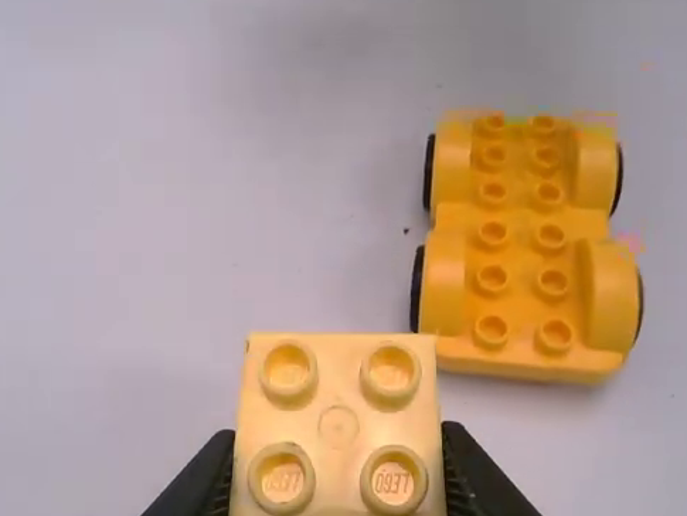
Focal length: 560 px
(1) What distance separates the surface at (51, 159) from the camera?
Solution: Roughly 23.8 centimeters.
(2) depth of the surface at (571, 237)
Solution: The camera is 16.1 centimeters from the surface at (571, 237).
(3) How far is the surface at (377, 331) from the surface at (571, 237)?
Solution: Close to 6.4 centimeters.
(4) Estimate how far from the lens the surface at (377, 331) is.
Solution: I'd estimate 17.5 centimeters.
